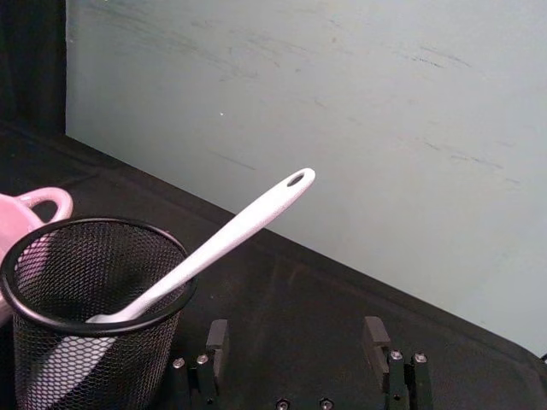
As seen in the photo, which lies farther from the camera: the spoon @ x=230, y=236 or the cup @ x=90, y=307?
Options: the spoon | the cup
the cup

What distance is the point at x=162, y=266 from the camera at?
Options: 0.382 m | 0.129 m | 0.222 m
0.222 m

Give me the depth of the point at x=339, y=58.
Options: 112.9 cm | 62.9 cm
62.9 cm

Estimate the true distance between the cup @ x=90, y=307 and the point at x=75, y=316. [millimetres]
10 mm.

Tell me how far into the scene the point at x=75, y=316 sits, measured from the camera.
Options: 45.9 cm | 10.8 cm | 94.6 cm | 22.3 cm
22.3 cm

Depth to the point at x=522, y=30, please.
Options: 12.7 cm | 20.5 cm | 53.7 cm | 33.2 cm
53.7 cm

